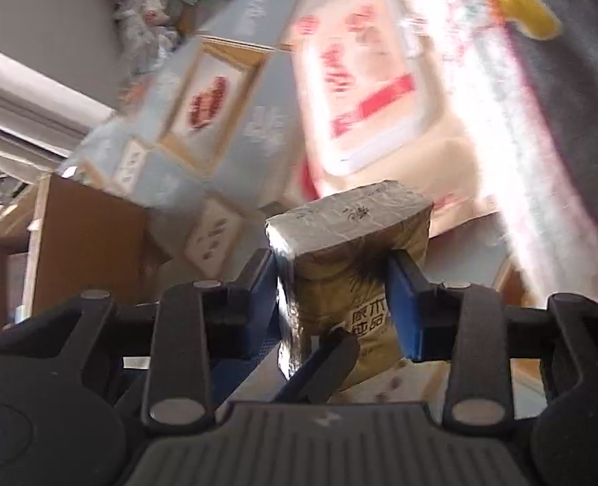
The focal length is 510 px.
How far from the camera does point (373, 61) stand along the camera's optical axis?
0.893 feet

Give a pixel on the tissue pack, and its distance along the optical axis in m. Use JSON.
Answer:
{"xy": [352, 266], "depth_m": 0.129}

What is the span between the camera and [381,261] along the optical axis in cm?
13.2

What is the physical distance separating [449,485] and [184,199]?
17.65 inches

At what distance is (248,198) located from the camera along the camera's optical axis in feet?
1.344

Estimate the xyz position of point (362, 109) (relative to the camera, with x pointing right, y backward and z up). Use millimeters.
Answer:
(35, -271, 72)

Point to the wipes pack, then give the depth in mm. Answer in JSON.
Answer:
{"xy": [375, 81], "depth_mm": 268}

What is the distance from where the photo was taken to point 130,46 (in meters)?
1.728

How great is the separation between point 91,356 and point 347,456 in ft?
0.139

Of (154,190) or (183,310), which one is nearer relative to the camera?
(183,310)

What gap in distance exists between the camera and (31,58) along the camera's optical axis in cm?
146.8

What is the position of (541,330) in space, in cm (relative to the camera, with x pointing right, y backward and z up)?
(4.4, -8.6, -1.8)

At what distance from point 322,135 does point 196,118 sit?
24.5cm

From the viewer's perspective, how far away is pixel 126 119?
62.0 centimetres

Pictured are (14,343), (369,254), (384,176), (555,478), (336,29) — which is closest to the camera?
(555,478)

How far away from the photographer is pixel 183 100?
20.68 inches

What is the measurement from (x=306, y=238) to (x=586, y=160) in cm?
11.8

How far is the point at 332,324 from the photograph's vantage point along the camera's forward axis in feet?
0.442
